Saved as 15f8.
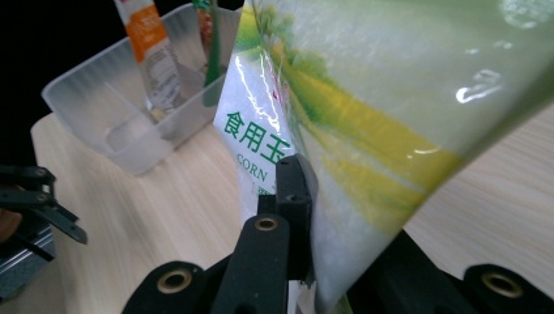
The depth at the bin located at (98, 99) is 38.8 cm.
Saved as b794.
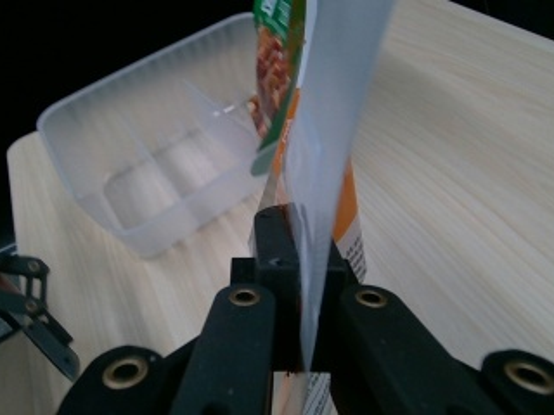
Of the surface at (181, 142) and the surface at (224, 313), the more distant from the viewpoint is the surface at (181, 142).
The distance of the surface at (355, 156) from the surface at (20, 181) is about 36.8 cm.
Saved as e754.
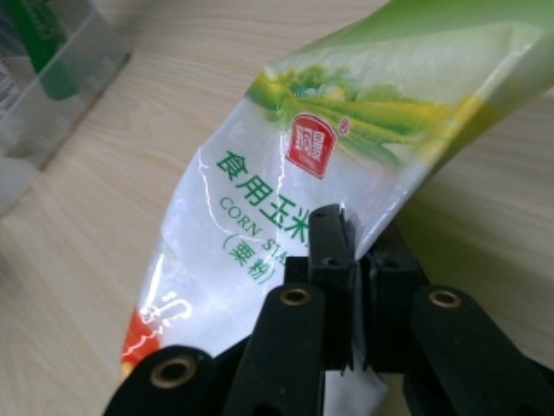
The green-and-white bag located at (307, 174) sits 14.8 cm from the camera.
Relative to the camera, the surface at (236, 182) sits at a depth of 17.9 cm.
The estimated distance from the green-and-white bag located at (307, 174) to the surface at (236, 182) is 4.4 cm.
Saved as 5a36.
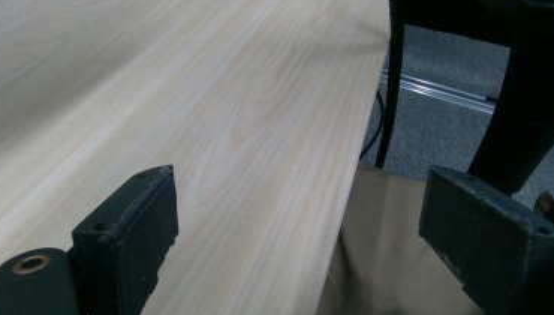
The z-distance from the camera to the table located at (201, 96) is 21.4 cm.
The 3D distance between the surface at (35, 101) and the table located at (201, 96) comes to 10.3 cm.
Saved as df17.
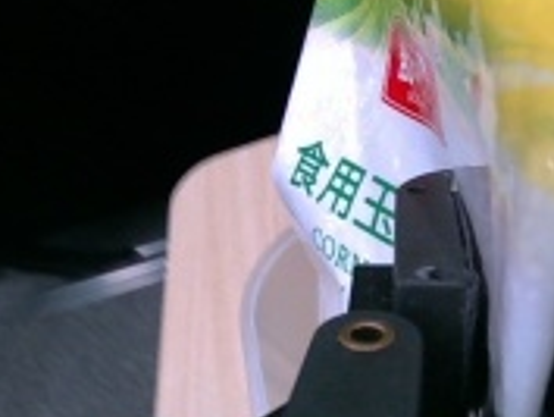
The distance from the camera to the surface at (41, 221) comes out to 117.0 cm.
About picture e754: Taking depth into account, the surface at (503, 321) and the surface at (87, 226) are 28.0 cm apart.
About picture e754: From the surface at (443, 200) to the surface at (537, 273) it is 4.8 cm.
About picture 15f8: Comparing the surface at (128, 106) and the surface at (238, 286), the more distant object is the surface at (128, 106).
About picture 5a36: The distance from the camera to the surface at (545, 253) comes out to 6.4 cm.
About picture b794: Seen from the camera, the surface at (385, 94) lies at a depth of 42.1 cm.
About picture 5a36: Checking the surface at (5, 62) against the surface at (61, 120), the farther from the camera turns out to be the surface at (5, 62).
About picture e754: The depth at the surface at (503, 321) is 13.1 cm.
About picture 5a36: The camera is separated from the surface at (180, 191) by 16.7 cm.
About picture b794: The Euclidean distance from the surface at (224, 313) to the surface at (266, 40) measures 32.9 cm.
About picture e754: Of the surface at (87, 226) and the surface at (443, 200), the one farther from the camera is the surface at (87, 226).
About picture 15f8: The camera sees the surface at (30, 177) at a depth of 23.4 cm.
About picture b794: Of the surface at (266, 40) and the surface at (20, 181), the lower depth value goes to the surface at (266, 40).
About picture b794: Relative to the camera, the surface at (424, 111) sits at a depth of 39.6 cm.
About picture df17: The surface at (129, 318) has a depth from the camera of 124.6 cm.
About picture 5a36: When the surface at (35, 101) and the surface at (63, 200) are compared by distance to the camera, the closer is the surface at (63, 200).
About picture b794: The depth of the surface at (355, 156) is 36.7 cm.
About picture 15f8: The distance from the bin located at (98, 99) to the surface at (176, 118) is 14.4 cm.
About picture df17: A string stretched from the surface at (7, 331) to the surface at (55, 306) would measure 9.2 cm.
